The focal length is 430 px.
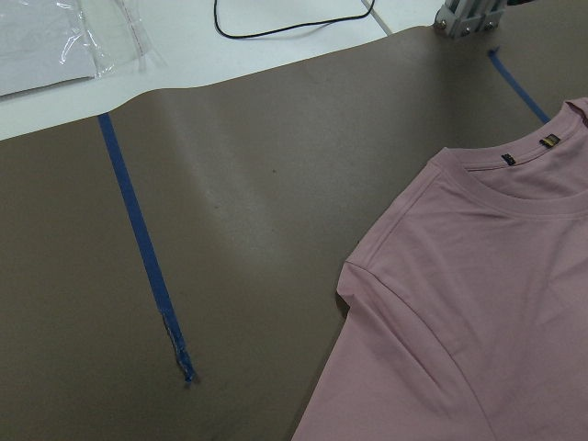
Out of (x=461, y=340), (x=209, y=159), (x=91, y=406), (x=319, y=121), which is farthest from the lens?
(x=319, y=121)

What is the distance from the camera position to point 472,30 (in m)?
0.478

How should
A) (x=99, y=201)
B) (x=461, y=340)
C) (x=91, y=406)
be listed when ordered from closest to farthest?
(x=91, y=406), (x=461, y=340), (x=99, y=201)

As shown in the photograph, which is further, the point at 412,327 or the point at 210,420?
the point at 412,327

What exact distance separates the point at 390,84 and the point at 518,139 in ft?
0.443

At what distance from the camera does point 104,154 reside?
0.371 m

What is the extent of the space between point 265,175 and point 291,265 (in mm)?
87

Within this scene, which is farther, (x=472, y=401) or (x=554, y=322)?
(x=554, y=322)

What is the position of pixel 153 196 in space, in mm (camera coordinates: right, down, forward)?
(-116, -22, 354)

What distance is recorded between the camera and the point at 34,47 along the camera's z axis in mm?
563

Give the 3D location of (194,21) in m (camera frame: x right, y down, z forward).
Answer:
(-0.144, -0.290, 0.615)

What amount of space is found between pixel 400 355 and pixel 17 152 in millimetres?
354

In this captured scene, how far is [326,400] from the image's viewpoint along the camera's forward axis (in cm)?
28.8

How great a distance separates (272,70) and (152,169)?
16.2 cm

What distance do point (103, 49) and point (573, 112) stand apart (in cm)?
57.3

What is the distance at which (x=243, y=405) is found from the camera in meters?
0.284

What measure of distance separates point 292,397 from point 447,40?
0.408 metres

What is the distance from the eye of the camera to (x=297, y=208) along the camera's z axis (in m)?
0.359

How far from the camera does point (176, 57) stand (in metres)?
0.579

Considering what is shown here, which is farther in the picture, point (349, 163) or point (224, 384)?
point (349, 163)

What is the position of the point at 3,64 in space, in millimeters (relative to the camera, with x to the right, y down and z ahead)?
(-374, -203, 545)

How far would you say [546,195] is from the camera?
381mm

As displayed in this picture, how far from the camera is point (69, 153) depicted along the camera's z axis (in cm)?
36.9
